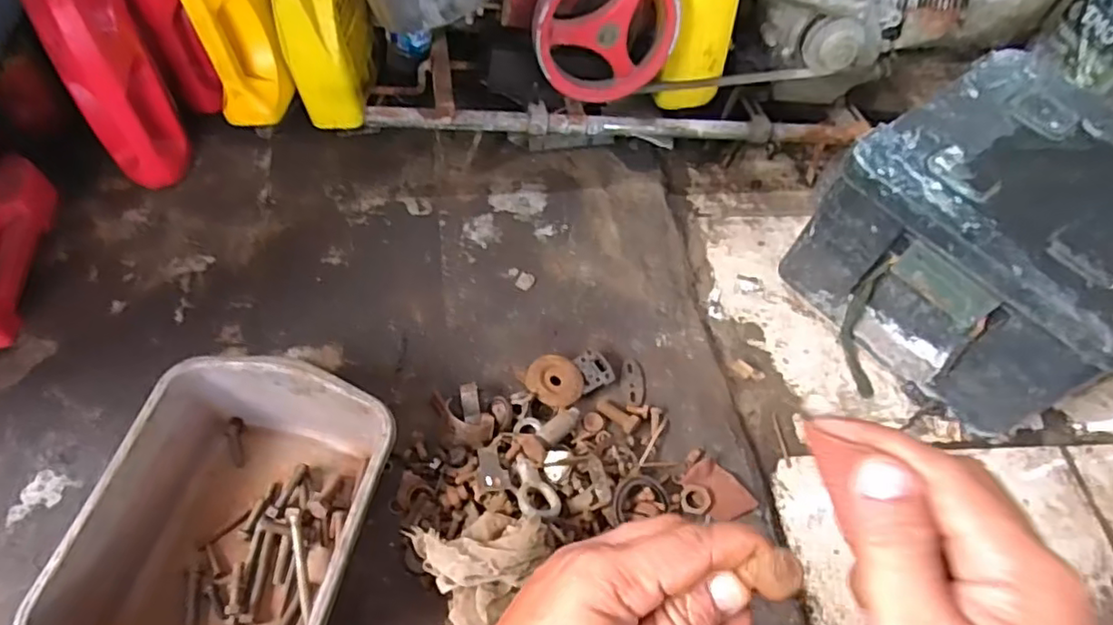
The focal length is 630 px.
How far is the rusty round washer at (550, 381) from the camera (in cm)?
79.2
